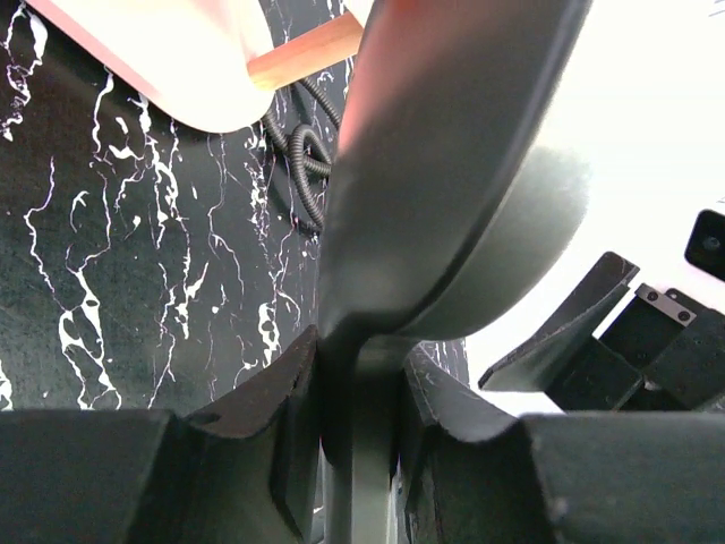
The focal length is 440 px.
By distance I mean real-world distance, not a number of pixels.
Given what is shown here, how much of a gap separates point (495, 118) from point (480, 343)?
3.021 ft

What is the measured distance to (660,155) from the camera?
0.80m

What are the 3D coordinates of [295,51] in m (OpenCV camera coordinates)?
(-0.057, -0.185, 0.361)

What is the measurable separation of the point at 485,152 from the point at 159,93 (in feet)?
1.03

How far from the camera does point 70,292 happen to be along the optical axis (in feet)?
0.86

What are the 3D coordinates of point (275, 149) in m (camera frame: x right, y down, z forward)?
(-0.090, -0.130, 0.450)

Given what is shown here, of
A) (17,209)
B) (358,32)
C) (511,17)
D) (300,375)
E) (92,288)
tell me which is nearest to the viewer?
(511,17)

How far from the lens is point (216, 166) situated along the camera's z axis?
1.240 ft

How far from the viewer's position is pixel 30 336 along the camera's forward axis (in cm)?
24.1

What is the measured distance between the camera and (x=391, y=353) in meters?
0.10

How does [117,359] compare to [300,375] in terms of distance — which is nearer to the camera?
[300,375]

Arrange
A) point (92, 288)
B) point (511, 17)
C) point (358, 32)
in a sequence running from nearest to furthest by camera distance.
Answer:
point (511, 17), point (92, 288), point (358, 32)

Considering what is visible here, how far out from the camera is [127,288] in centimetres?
29.4

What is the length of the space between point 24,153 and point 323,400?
0.25 metres

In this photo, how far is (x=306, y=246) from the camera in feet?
1.55

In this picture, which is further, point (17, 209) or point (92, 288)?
point (92, 288)

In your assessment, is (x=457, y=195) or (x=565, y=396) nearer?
(x=457, y=195)

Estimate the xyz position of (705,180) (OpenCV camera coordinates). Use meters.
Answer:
(0.611, -0.171, 0.782)

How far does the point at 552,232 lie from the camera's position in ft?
0.23

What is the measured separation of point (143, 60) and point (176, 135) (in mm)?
59

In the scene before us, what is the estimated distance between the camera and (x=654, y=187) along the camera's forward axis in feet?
2.65

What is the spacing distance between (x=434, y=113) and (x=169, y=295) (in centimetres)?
29.3

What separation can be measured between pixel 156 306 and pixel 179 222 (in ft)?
0.22
